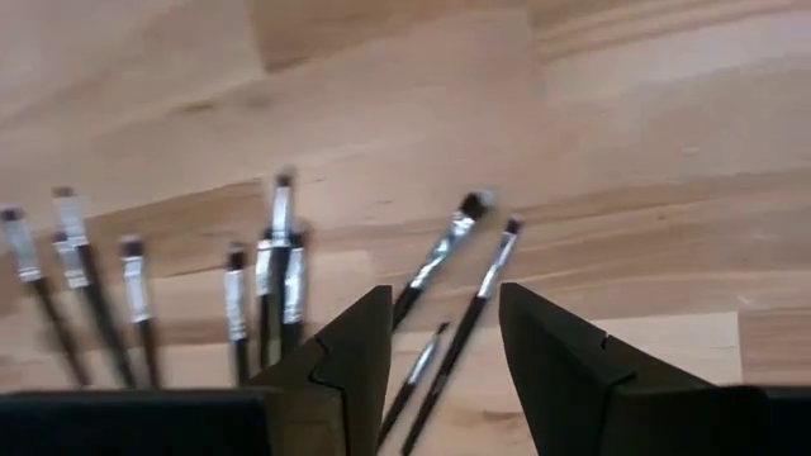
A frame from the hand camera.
What's the sideways correction so the jaws line up with the dark handle at (41, 285)? Use a full sentence. Answer: Compared with the fingertips, the dark handle at (41, 285) sits off to the side by 26.5 cm to the left.
Give the along-axis distance from the fingertip plane to the dark handle at (41, 285). Use a full sentence. Answer: The remaining forward travel before the fingers are even with the dark handle at (41, 285) is 14.8 cm.
